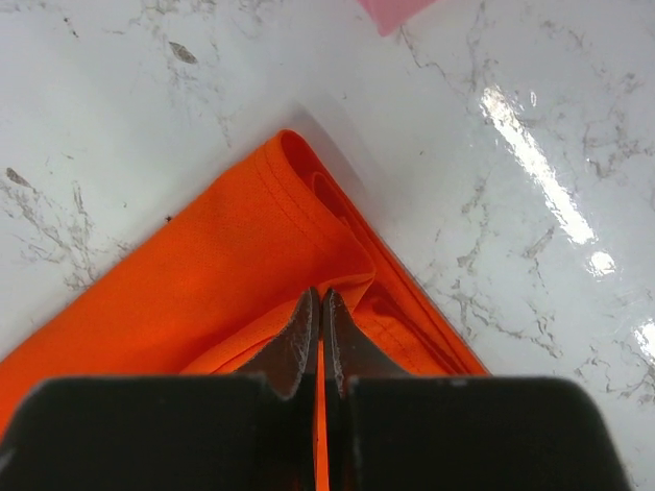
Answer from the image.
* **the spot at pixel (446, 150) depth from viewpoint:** 16.3 centimeters
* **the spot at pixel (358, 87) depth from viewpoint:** 16.1 centimeters
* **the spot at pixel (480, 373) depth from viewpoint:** 20.4 centimeters
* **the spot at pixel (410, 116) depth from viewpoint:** 16.1 centimeters
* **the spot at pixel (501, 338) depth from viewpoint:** 19.1 centimeters
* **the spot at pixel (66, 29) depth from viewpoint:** 18.1 centimeters
